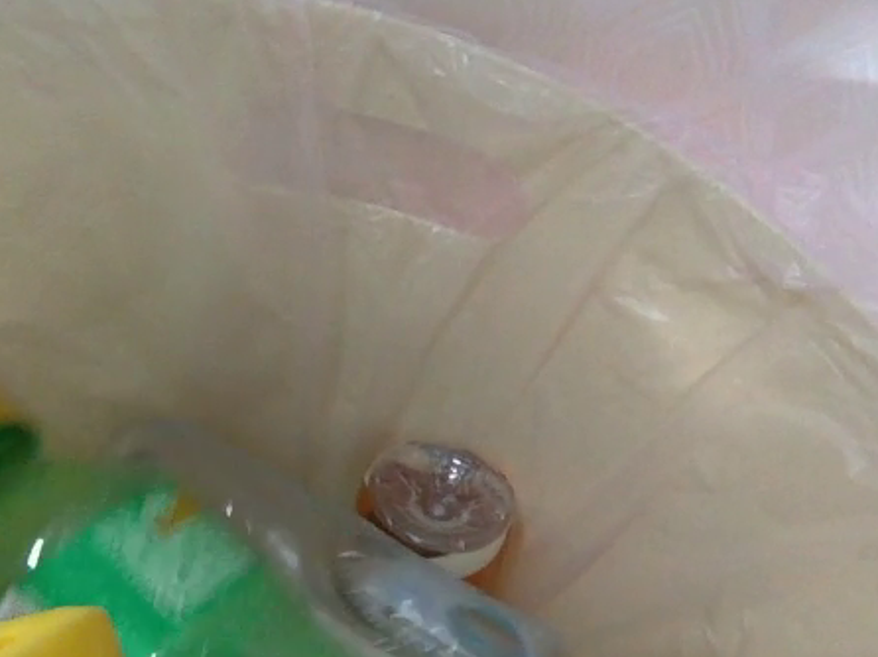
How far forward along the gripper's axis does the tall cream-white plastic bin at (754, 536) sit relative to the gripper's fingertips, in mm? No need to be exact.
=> approximately 109 millimetres
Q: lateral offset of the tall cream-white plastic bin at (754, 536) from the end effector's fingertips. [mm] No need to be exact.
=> right by 71 millimetres
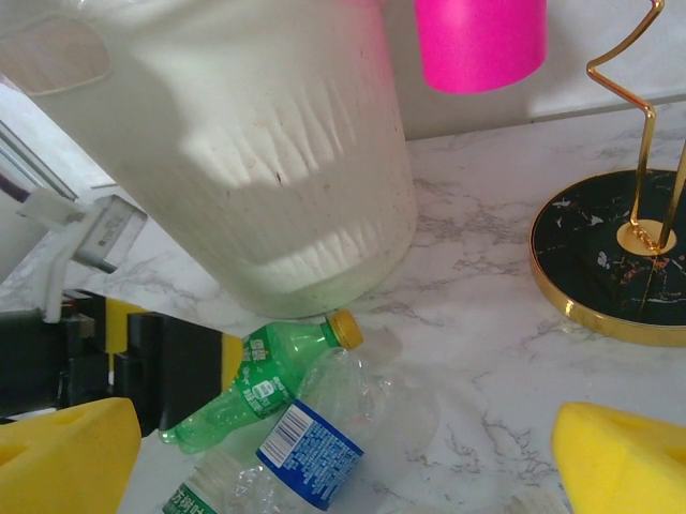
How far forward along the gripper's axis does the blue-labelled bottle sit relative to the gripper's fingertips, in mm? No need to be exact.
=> approximately 108 millimetres
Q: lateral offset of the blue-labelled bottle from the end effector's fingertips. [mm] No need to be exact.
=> left by 20 millimetres
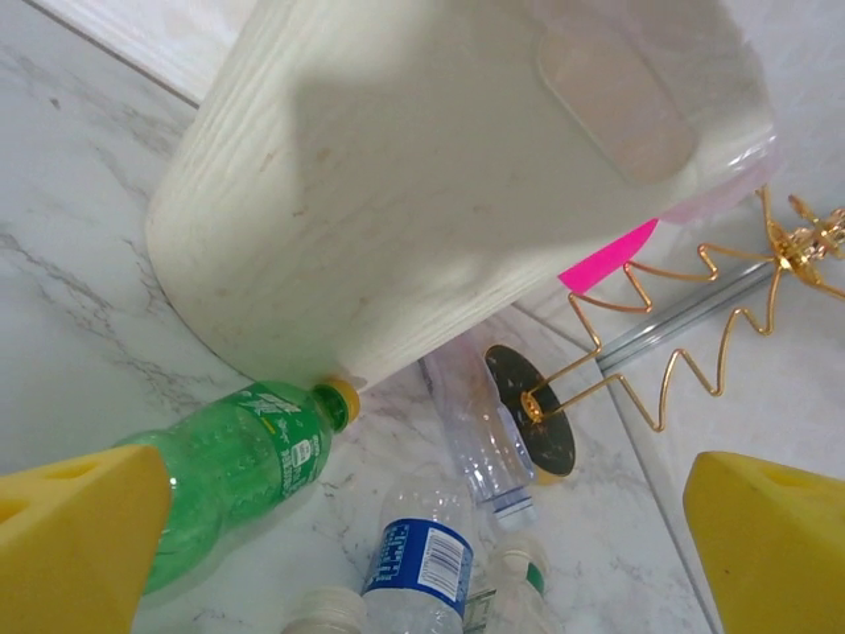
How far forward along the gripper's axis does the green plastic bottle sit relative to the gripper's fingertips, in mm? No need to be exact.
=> approximately 91 millimetres
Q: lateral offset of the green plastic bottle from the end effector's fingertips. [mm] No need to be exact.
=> left by 84 millimetres
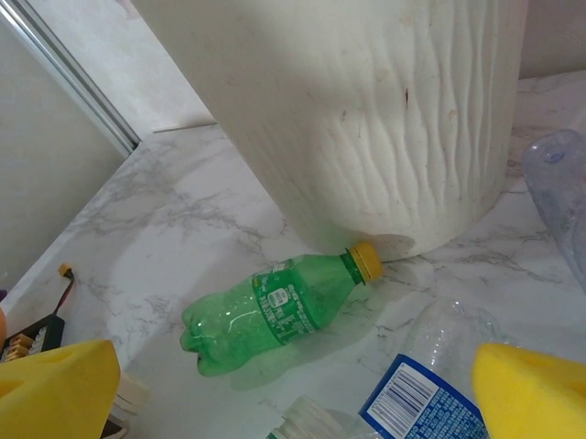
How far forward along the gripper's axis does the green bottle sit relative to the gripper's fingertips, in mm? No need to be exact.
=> approximately 134 millimetres
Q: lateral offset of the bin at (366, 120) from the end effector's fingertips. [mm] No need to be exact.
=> right by 38 millimetres
